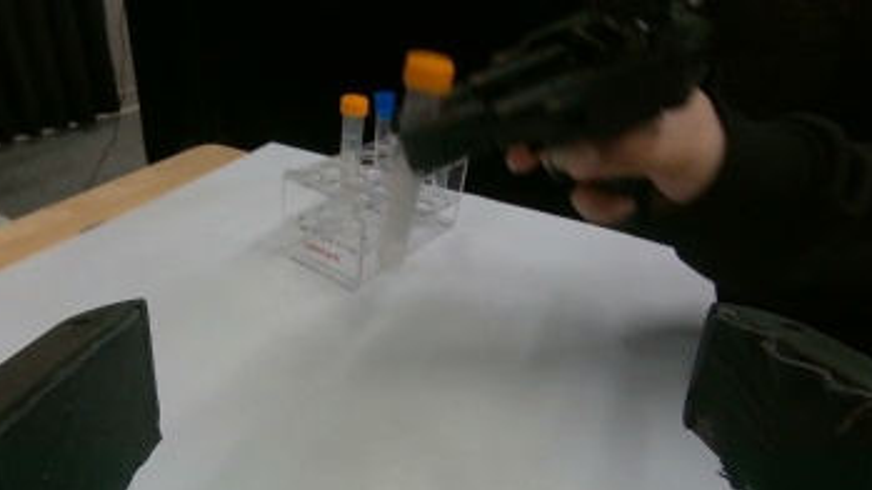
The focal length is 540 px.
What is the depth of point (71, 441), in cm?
7.0
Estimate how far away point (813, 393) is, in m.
0.068
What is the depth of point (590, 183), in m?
0.284
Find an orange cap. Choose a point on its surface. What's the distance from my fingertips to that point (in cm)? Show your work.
Where the fingertips would meet: pixel (415, 337), depth ≈ 11.4 cm
Orange cap: pixel (431, 66), depth ≈ 23.7 cm
Forward = object depth − fingertip depth = 23.7 − 11.4 = 12.3 cm
Right of the fingertips ≈ 1.7 cm
Down from the fingertips ≈ -11.0 cm
Straight-line distance = √(forward² + right² + down²) = √(12.3² + 1.7² + (-11.0)²) = 16.6 cm
